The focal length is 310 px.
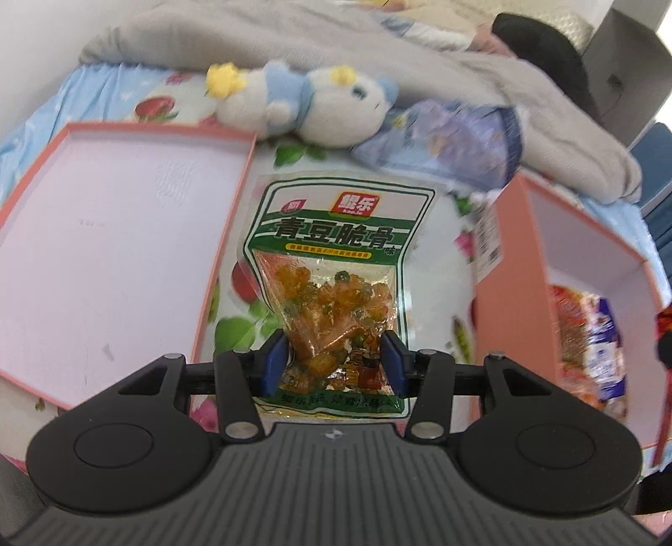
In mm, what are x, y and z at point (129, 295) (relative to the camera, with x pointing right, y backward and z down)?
(-194, -247, 30)

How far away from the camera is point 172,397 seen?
68mm

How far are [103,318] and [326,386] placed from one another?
8.88 inches

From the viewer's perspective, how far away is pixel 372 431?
0.060 m

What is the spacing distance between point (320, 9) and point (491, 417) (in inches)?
32.22

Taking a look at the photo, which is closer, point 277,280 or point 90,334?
point 277,280

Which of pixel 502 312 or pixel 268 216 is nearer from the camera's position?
pixel 268 216

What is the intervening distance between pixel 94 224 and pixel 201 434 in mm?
333

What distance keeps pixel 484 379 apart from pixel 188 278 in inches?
10.39

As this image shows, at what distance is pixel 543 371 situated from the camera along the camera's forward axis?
0.642 feet

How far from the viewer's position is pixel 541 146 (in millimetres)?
524

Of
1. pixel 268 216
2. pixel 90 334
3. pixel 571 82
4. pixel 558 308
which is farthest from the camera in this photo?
pixel 571 82

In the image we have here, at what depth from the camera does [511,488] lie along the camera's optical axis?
0.127 ft

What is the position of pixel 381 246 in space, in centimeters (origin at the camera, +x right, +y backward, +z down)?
(2.4, -16.8, -0.9)

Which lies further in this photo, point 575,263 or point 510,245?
point 575,263

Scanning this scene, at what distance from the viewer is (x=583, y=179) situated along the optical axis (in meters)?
0.547

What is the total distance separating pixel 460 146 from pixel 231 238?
1.082 ft

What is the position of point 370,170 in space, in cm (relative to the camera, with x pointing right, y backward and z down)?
(4.4, -41.3, -12.5)

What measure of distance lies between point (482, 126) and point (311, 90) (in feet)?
0.797

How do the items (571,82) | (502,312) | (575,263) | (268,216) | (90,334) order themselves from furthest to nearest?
(571,82) → (575,263) → (502,312) → (90,334) → (268,216)

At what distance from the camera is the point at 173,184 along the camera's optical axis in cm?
32.5

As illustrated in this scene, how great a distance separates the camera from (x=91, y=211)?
0.909 feet

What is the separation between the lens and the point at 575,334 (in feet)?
1.021
